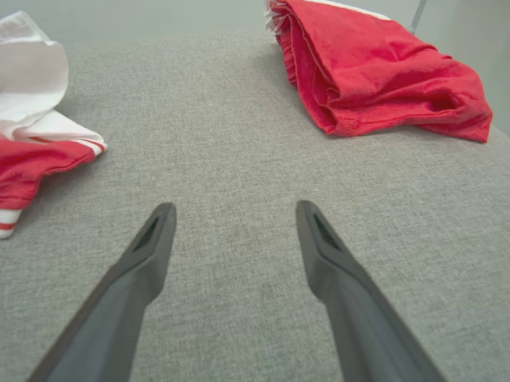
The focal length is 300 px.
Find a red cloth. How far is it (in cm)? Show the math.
Location: (375, 79)
Opposite edges: (284, 60), (484, 97)
Size in pixels = √((484 − 284)² + (97 − 60)²) = 203 px
Actual size ≈ 14.8 cm
Depth = focal length × actual size ÷ size in pixels = 300 × 14.8 ÷ 203 = 21.9 cm
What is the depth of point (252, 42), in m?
0.33
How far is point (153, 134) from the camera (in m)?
0.21
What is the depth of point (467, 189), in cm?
18.7
